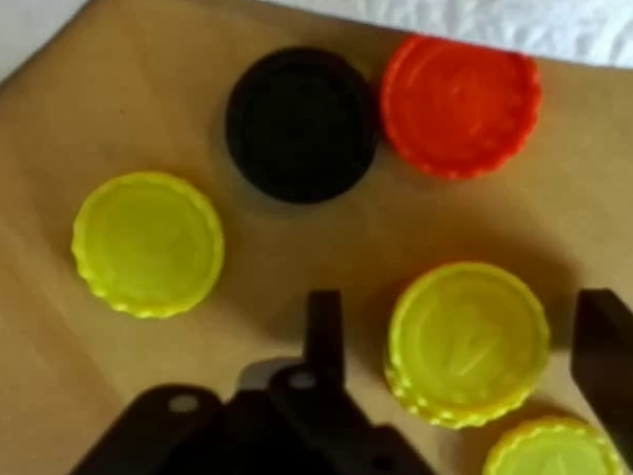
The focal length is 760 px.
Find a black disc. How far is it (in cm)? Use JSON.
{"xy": [302, 126], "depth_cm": 15.4}
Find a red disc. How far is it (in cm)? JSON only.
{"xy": [462, 107], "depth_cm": 15.3}
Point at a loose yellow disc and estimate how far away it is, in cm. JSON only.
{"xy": [555, 464], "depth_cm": 17.6}
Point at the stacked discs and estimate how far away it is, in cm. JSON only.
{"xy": [468, 345], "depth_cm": 15.4}
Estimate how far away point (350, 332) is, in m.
0.172
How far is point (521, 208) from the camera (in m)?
0.163
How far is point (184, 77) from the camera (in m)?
0.156
